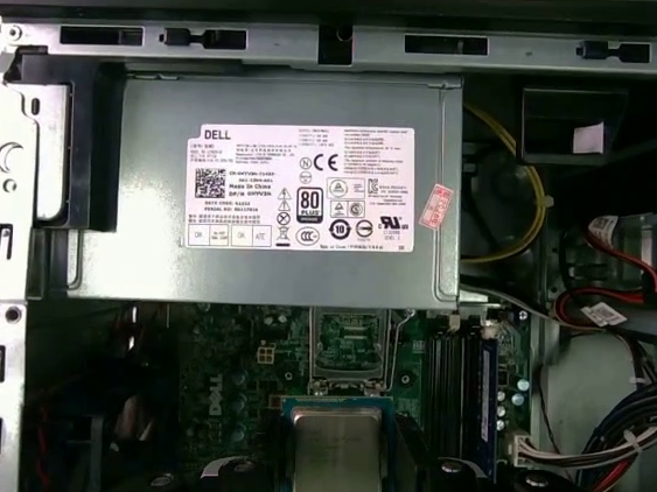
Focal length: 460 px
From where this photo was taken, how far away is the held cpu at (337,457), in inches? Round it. 6in
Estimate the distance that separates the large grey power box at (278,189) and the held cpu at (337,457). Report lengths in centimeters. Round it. 9cm
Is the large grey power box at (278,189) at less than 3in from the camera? no
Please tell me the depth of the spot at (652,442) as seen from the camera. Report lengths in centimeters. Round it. 24cm
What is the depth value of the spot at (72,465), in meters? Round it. 0.15m
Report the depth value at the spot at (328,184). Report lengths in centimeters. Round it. 16cm
